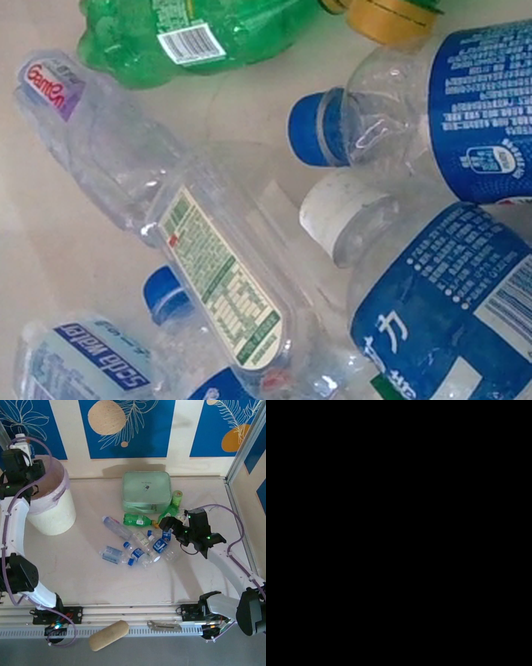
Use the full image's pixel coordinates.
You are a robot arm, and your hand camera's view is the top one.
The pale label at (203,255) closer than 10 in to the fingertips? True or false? True
